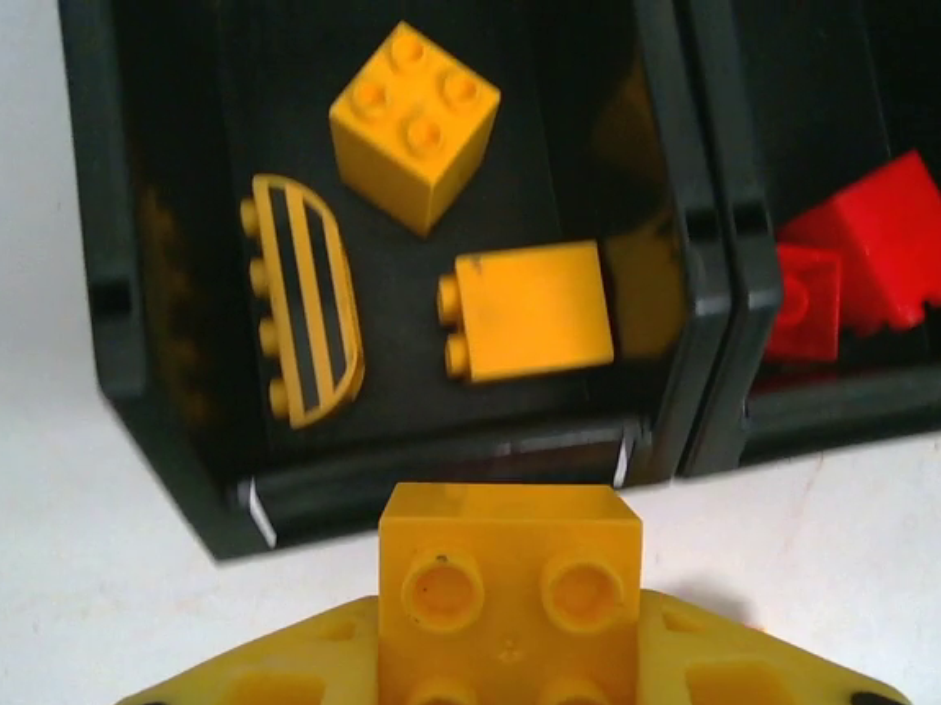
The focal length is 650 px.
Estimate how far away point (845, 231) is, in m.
0.186
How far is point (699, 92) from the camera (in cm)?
13.3
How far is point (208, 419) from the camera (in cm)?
14.1
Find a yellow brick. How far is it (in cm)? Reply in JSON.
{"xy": [508, 581], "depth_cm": 7.4}
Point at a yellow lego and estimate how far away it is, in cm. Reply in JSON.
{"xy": [409, 121], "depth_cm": 16.2}
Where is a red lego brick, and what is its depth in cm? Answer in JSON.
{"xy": [909, 257], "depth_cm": 18.5}
